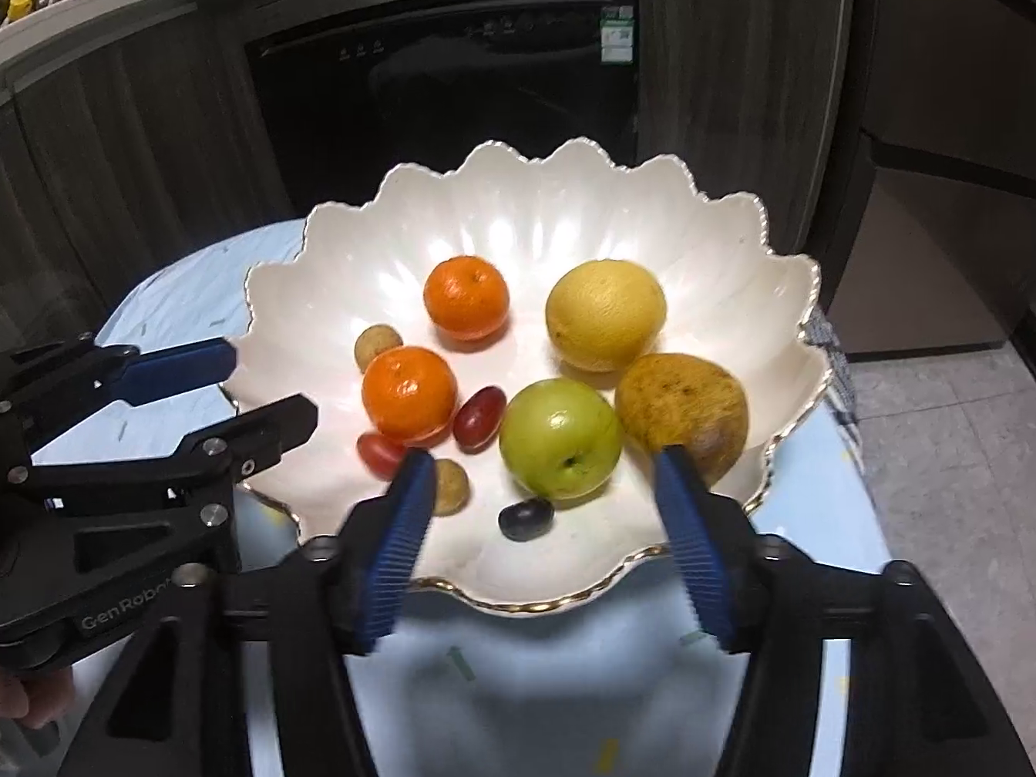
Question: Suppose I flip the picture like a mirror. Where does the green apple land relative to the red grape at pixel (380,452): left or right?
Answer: left

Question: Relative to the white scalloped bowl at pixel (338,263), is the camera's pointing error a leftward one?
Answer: no

